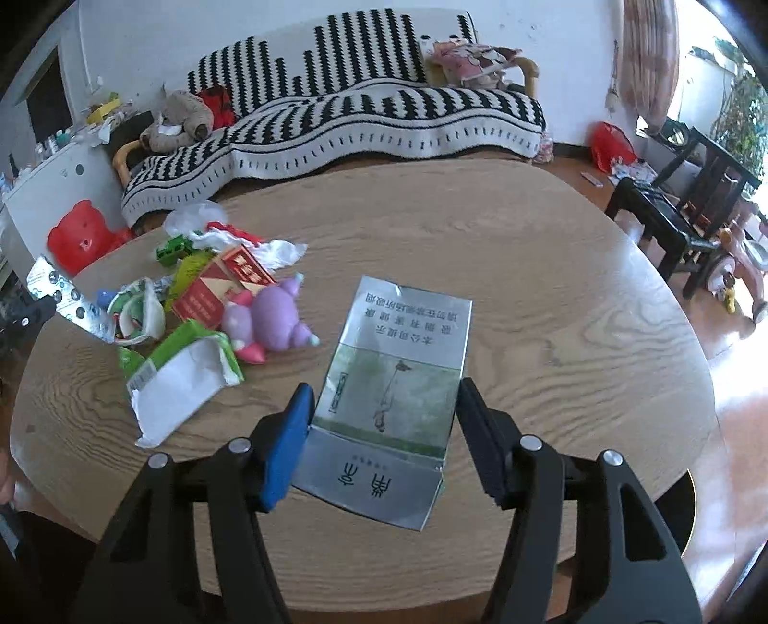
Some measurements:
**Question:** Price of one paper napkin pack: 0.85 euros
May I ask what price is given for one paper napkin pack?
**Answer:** The price given is 0.85 euros.

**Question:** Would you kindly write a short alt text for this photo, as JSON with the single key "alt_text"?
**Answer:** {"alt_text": "A two-fingered gripper at a round wooden table with assorted small items on it, in a living room."}

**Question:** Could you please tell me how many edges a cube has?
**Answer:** A cube has 12 edges.

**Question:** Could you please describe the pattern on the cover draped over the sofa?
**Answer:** It has black, jagged vertical stripes on a white background.

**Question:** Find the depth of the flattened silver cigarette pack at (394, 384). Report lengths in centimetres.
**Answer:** Seen from the camera, the flattened silver cigarette pack at (394, 384) lies at a depth of 11.5 cm.

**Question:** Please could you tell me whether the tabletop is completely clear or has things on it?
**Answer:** The tabletop has things on it, including a cluster of assorted items on the left side.

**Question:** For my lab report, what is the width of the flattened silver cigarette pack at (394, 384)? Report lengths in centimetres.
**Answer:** The flattened silver cigarette pack at (394, 384) has a width of 5.4 cm.

